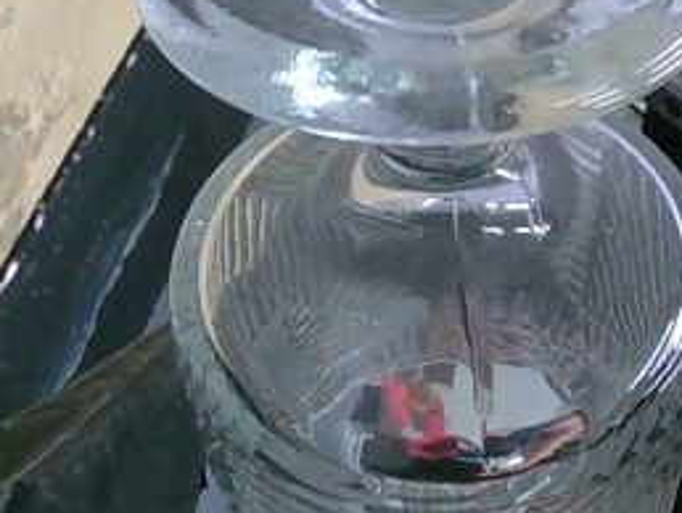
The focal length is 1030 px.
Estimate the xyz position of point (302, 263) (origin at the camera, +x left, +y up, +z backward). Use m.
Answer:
(0.004, -0.001, -0.117)

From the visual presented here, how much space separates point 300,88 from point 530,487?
52 mm

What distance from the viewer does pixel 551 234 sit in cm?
11.5

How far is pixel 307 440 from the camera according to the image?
11.2 cm

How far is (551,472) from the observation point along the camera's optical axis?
110mm

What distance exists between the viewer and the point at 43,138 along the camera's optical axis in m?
0.43

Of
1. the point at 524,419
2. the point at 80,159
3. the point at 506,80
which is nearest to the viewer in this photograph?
the point at 506,80

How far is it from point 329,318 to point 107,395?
0.078ft

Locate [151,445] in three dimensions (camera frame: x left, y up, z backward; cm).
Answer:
(2.0, -2.0, -11.7)

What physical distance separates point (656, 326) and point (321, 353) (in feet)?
0.12

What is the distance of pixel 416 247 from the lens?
4.48 inches

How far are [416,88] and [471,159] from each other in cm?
2.9

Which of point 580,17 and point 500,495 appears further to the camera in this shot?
point 500,495

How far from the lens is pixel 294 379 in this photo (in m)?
0.11

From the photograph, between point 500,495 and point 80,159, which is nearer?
point 500,495

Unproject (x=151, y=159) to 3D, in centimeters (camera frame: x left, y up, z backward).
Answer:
(8.8, 4.7, -50.9)

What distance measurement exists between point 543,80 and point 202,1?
31 millimetres

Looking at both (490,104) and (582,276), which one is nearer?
(490,104)

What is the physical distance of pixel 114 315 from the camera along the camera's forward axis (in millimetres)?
499

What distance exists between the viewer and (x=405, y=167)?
0.11 meters

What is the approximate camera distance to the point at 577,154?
11.7 centimetres

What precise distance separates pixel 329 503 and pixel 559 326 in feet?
0.10

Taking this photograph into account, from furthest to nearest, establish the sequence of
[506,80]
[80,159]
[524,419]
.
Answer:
1. [80,159]
2. [524,419]
3. [506,80]
